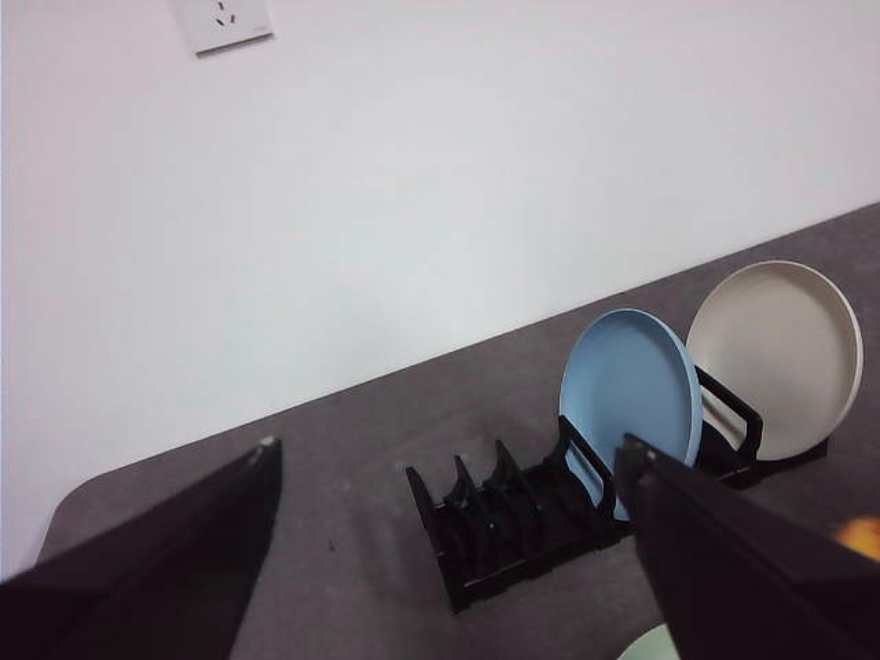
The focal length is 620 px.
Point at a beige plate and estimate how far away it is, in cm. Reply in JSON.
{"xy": [777, 358], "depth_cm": 62.7}
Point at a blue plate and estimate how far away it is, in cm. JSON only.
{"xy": [631, 392], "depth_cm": 61.9}
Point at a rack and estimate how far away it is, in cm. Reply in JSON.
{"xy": [523, 523], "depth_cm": 61.4}
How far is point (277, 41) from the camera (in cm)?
70.4
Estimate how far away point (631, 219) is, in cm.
91.0
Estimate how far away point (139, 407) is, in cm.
84.7
